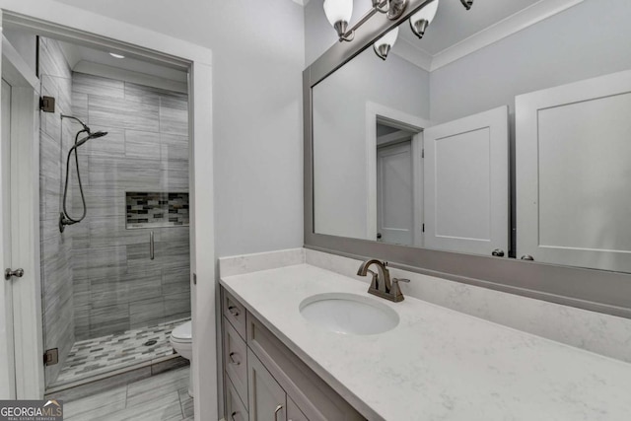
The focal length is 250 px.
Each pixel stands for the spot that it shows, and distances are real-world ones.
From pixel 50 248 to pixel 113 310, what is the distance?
95 centimetres

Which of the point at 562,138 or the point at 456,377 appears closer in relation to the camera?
the point at 456,377

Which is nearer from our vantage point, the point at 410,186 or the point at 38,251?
the point at 410,186

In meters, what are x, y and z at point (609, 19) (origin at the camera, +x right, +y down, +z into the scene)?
(0.74, -0.48, 0.63)

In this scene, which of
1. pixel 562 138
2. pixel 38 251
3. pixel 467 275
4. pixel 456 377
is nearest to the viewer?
pixel 456 377

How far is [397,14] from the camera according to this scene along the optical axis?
1.04m

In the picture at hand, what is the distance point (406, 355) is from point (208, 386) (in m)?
1.17

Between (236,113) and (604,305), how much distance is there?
1.58m

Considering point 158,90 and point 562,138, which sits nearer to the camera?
point 562,138

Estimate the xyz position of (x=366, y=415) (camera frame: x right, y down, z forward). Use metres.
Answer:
(0.09, 0.38, 0.46)

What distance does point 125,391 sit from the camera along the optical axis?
5.53ft

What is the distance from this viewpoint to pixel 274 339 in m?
0.83

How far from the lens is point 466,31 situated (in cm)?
90

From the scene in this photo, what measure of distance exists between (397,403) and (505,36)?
1.07 metres

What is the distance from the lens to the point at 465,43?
0.91 metres

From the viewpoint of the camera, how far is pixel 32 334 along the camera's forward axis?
138 centimetres

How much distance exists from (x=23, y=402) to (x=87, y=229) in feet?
4.81

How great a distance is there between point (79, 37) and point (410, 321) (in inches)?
66.0

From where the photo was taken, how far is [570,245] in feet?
2.28

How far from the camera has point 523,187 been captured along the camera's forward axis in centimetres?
78

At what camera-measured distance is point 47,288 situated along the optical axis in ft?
5.21

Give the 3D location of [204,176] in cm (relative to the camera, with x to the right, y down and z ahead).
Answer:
(-56, -17, 128)

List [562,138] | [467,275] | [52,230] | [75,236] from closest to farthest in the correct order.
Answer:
[562,138] < [467,275] < [52,230] < [75,236]
